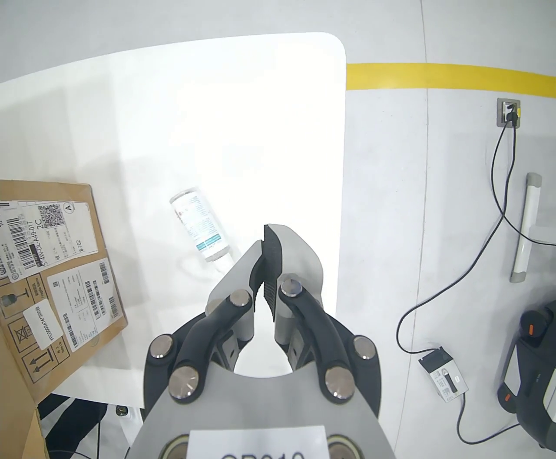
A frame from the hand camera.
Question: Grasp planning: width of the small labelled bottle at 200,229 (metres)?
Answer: Around 0.047 metres, I'd say.

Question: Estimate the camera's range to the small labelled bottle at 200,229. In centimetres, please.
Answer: The depth is 30.6 centimetres.

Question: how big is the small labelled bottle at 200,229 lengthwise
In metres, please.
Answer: Best guess, 0.111 metres.

